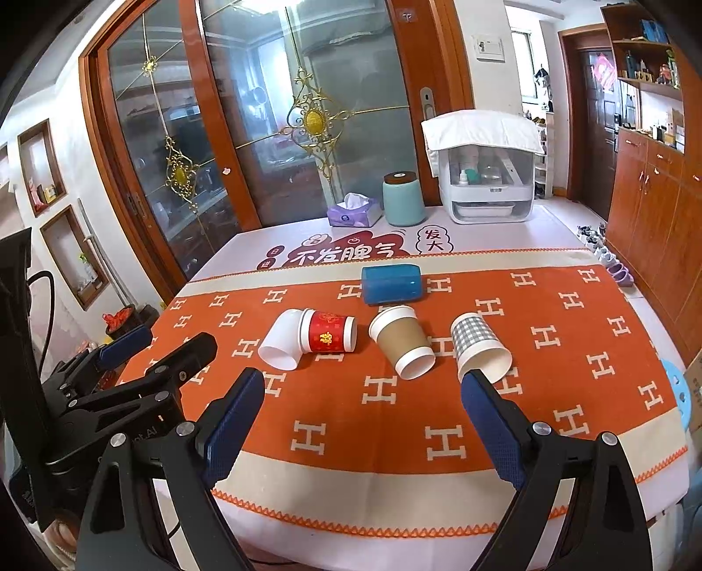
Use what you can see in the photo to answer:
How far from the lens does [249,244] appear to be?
0.846m

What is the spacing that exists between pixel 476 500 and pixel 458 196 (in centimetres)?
63.1

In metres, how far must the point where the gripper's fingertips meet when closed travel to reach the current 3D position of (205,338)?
0.098

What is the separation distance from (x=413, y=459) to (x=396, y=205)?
60.3cm

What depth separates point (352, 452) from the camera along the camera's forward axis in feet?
0.960

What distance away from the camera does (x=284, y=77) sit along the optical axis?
60.0cm

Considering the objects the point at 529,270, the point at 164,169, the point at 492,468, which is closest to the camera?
the point at 492,468

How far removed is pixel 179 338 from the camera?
0.525 m

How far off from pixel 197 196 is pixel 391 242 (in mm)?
885

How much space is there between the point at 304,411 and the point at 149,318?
162.2cm

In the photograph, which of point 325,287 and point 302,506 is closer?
point 302,506

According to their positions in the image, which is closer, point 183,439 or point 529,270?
point 183,439

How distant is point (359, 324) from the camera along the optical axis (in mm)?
460

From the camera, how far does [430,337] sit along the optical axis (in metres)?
0.408

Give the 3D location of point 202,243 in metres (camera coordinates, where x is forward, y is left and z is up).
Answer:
(1.598, 1.119, 0.407)

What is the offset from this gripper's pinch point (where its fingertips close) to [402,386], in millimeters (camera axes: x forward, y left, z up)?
(223, -53, -78)

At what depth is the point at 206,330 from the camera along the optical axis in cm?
52.8

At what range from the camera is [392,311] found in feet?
1.215

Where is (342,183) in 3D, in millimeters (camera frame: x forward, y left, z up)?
(846, 69, 401)

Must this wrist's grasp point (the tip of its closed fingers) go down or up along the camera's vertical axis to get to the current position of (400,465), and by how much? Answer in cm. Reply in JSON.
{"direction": "down", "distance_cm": 15.2}

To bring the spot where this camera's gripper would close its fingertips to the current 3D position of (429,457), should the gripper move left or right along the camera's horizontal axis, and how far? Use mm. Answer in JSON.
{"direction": "right", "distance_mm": 76}

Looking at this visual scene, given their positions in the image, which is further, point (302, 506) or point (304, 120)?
point (304, 120)

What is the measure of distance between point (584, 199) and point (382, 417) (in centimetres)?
358.9

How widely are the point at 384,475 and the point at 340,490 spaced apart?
0.177ft

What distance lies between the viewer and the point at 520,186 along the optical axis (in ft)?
1.836

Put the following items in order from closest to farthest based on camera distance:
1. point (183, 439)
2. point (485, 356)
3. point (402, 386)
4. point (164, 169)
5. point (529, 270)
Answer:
1. point (183, 439)
2. point (485, 356)
3. point (402, 386)
4. point (529, 270)
5. point (164, 169)

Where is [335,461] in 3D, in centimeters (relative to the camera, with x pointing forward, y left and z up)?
(28.6, 3.3, -19.3)
